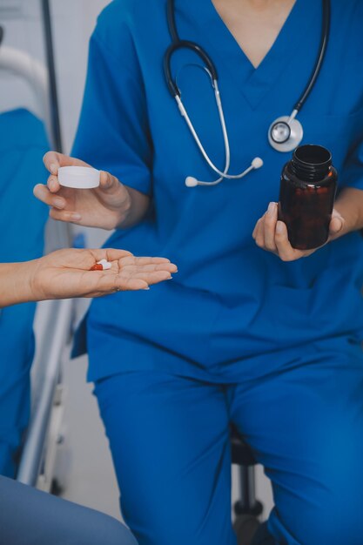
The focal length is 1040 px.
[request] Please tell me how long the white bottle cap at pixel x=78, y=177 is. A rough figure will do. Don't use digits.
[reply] five centimetres
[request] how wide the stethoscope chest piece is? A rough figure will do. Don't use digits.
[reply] four centimetres
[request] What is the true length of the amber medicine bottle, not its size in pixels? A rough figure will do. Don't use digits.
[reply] twelve centimetres
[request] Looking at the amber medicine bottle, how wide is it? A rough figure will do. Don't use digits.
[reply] six centimetres
